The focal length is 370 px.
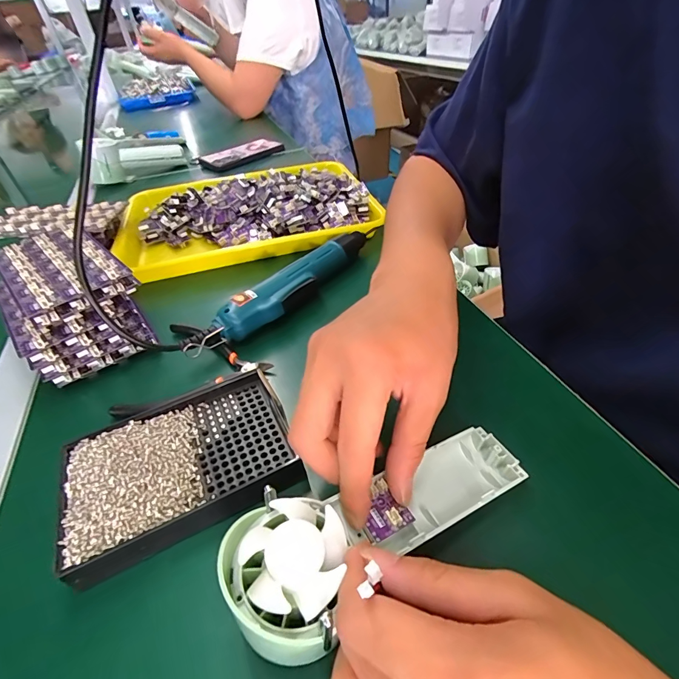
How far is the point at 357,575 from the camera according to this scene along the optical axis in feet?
0.503

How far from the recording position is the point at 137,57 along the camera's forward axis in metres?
1.305

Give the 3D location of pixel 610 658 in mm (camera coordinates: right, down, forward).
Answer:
(94, 110, 129)

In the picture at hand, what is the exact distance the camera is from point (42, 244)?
361 millimetres

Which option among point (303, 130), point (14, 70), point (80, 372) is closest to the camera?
point (80, 372)

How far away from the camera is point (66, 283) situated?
0.310 metres

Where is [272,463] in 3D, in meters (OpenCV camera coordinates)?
(-0.043, 0.079, 0.239)

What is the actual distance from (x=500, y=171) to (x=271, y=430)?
27.1cm

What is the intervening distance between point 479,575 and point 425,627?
0.040m

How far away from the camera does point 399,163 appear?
6.935ft

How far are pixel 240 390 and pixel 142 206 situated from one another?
0.404 m

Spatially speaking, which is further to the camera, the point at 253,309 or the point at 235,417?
the point at 253,309

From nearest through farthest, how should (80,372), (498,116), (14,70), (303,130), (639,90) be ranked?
(639,90) < (498,116) < (80,372) < (303,130) < (14,70)

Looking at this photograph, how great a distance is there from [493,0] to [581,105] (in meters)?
1.444

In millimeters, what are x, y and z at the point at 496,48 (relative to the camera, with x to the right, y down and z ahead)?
(109, -203, 260)

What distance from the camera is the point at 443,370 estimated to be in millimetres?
208

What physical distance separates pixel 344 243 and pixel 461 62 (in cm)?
138.5

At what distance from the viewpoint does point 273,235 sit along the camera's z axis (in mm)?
462

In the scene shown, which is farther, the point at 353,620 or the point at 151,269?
the point at 151,269

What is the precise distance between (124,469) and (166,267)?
246 millimetres

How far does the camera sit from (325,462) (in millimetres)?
190

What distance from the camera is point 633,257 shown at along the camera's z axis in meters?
0.245

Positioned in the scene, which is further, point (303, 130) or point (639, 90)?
point (303, 130)
